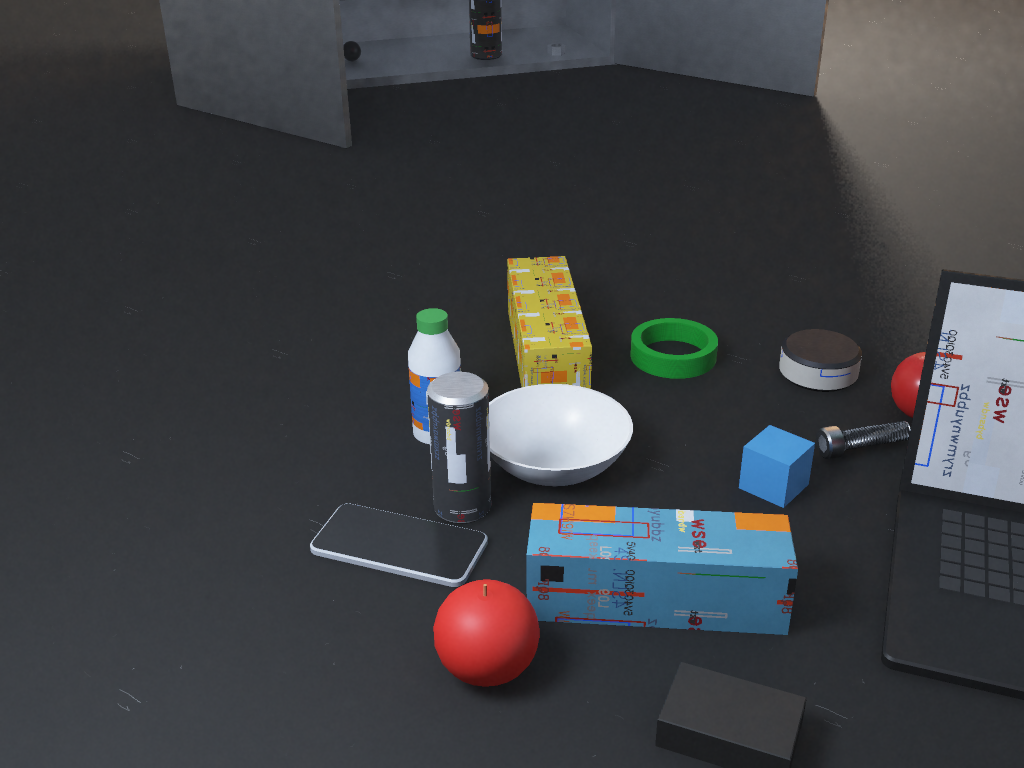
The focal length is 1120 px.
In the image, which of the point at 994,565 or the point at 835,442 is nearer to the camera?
the point at 994,565

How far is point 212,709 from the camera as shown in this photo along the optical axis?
829 millimetres

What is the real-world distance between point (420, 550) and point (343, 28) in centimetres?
170.7

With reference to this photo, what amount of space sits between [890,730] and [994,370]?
34.3 centimetres

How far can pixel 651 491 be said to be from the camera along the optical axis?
105.2 centimetres

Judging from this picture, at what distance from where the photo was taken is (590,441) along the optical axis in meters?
1.109

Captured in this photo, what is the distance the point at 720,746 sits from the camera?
76.9 centimetres

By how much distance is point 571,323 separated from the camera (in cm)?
118.9

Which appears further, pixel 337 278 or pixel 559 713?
pixel 337 278

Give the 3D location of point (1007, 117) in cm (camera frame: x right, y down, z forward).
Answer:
(88.1, -47.4, 198.3)

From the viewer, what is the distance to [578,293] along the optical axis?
1408 mm

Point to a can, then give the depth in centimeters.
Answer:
(820, 360), 118.9 centimeters

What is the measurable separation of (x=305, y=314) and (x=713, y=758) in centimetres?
78.9

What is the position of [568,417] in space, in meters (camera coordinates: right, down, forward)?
(0.057, 0.034, 1.128)

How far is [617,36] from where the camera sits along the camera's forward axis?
7.442 feet

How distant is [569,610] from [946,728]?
29.0 centimetres

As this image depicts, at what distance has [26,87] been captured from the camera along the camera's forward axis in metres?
2.206

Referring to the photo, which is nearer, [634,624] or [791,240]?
[634,624]
